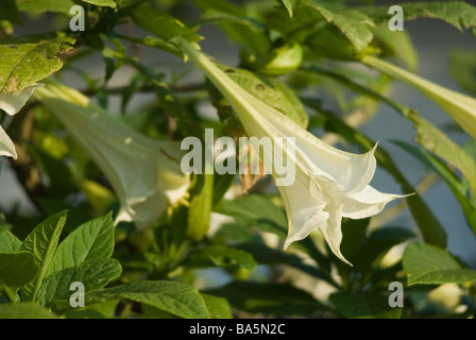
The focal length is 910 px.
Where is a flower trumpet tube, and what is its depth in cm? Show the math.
Location: (311, 159)
Edge pixels: (184, 40), (354, 217)
Span in pixels = √((354 − 184)² + (217 − 40)²) = 245 px
Physical span ≈ 21.7 cm
Depth = focal length × physical span ÷ span in pixels = 910 × 21.7 ÷ 245 = 80.6 cm
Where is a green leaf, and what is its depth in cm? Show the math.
Location: (157, 296)
Edge pixels: (86, 294), (204, 303)
Span in pixels = √((204 − 86)² + (303 − 294)²) = 118 px
Physical span ≈ 9.8 cm
Depth = focal length × physical span ÷ span in pixels = 910 × 9.8 ÷ 118 = 75.6 cm
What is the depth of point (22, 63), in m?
0.808
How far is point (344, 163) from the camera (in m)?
0.813
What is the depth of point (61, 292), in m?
0.775
